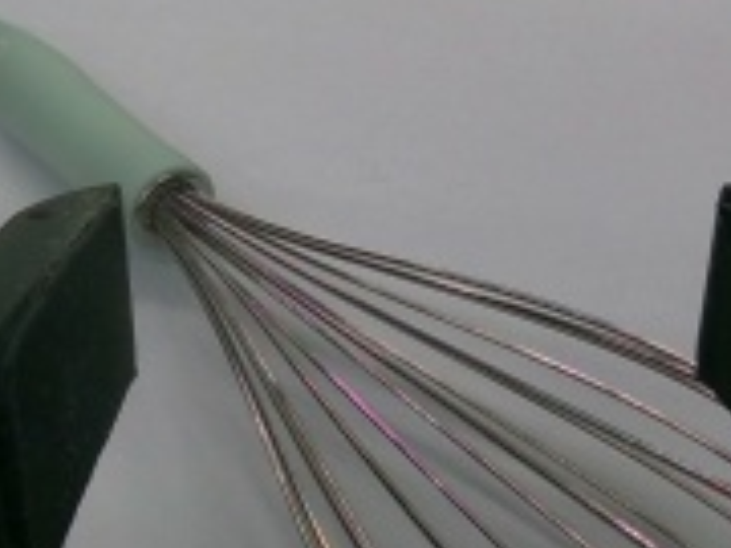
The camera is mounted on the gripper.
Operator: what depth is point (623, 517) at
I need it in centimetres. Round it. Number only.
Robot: 15
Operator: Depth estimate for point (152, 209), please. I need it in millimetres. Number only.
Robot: 183
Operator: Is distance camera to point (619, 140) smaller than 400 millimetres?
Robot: Yes.
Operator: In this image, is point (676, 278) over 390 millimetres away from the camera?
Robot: No.
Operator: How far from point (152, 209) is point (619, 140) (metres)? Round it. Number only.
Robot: 0.12
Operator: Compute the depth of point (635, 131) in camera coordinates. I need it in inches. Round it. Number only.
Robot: 9
